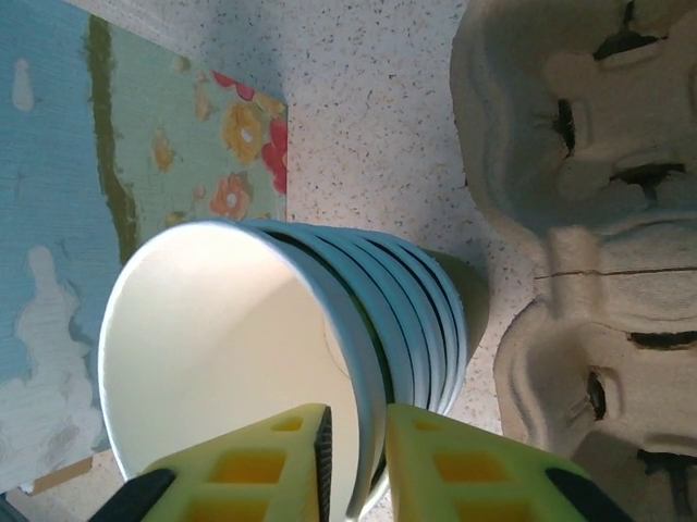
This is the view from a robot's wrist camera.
What's the range from the camera to the topmost nested white paper cup at <218, 359>?

About 154 mm

What's the range from the camera to the spot at <401, 265>?

About 139 mm

What's the range from the camera to the spot at <509, 230>?

About 141 mm

